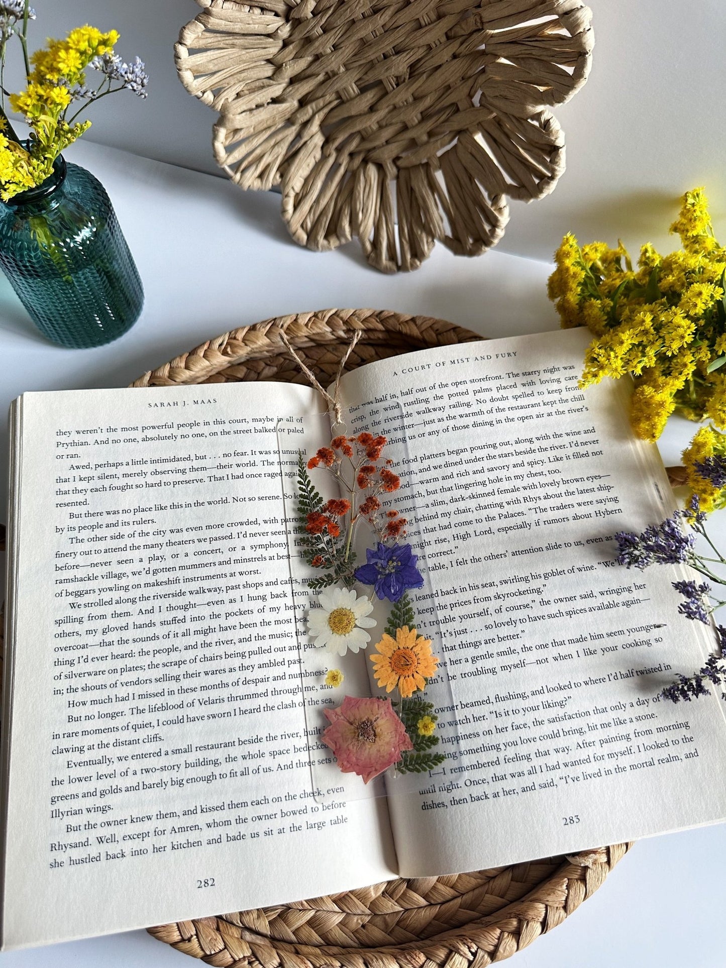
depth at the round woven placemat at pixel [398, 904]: 402mm
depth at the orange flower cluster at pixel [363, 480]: 417mm
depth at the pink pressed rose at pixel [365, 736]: 385mm
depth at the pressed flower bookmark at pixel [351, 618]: 401mm
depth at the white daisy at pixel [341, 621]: 401mm
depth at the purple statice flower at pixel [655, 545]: 407mm
